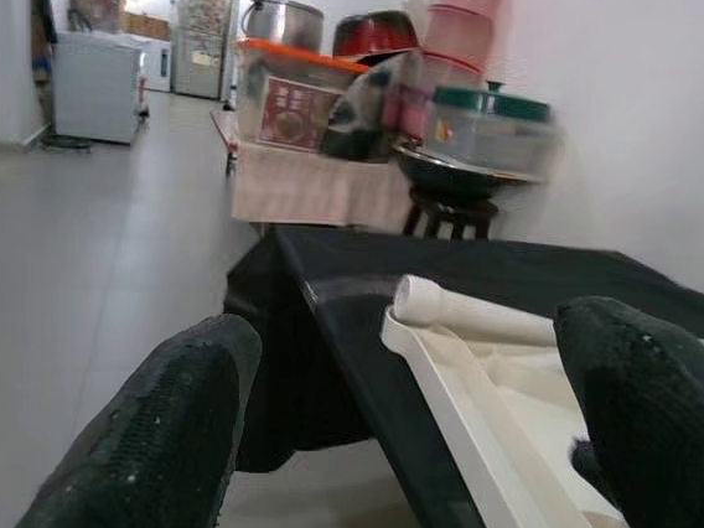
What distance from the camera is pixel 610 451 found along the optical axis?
0.249ft

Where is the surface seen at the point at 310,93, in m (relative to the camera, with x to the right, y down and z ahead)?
(-0.115, -0.482, 1.444)

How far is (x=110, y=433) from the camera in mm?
64

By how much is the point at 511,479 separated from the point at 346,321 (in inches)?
10.72

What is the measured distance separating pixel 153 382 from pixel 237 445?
2.4 cm

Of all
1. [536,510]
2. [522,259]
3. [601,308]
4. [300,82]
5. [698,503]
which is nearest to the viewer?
[698,503]

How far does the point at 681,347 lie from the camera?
0.232 ft

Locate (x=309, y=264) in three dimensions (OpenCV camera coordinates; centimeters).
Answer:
(-6.2, 0.2, 75.5)

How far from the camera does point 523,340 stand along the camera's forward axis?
0.566m

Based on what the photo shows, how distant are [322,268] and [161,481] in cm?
68.2

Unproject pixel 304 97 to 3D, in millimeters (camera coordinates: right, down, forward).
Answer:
(-133, -471, 1444)

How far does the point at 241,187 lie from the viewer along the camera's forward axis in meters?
1.483

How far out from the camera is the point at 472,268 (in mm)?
860

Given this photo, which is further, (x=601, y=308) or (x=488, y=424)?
(x=488, y=424)

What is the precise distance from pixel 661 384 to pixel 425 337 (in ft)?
1.534

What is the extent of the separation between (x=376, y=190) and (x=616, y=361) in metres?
1.512

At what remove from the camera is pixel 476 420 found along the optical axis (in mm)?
449

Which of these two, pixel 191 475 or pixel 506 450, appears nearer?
pixel 191 475

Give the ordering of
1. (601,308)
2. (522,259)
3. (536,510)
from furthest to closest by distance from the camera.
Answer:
(522,259) > (536,510) > (601,308)

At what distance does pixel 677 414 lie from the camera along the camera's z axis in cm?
6.4

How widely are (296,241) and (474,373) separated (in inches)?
16.64

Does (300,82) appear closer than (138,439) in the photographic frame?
No

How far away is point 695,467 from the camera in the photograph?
60 millimetres
